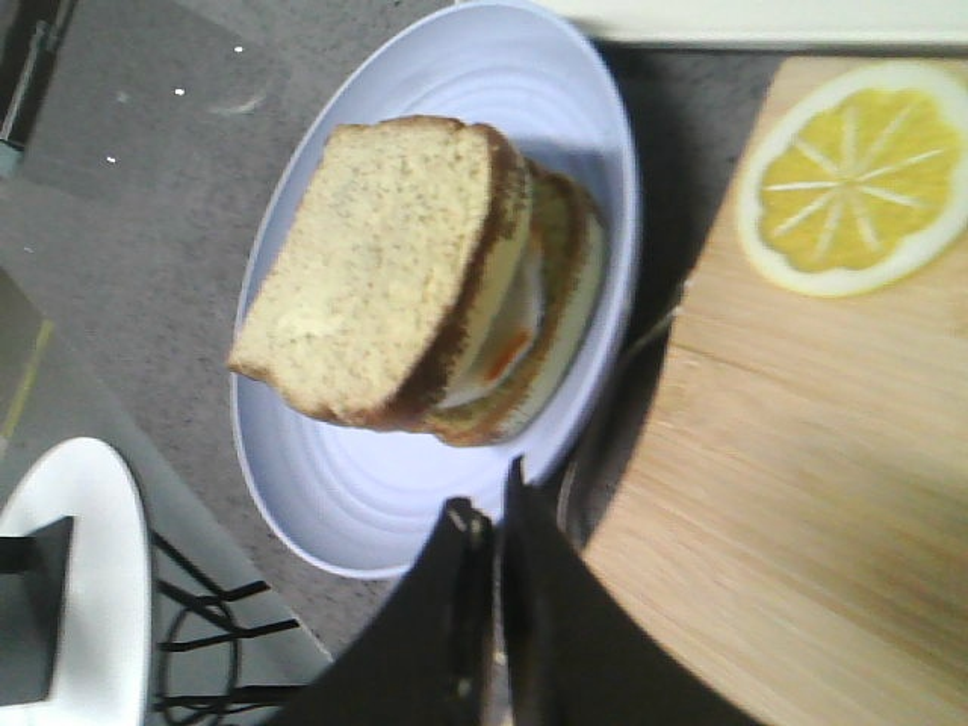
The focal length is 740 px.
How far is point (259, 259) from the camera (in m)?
0.361
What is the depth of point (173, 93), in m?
0.564
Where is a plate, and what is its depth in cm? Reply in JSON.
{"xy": [354, 498], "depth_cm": 31.4}
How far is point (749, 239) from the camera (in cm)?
19.9
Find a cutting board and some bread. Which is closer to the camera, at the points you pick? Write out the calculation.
Cutting board: pixel (781, 536), depth ≈ 18.1 cm
Bread: pixel (384, 286), depth ≈ 23.5 cm
Depths: 18.1 < 23.5
Answer: cutting board
